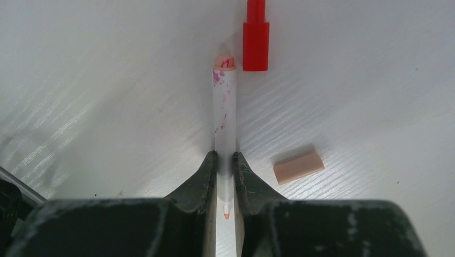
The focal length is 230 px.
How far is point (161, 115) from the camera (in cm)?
14.0
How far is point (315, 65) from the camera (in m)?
0.126
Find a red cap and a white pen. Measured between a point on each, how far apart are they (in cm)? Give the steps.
Red cap: at (256, 28), depth ≈ 11.0 cm
White pen: at (225, 80), depth ≈ 12.2 cm
Offset across the image ≈ 2.7 cm
Depth offset = 12.2 - 11.0 = 1.2 cm
Straight-line distance = sqrt(offset across the image^2 + depth offset^2) = sqrt(2.7^2 + 1.2^2) = 3.0 cm
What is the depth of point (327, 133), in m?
0.142
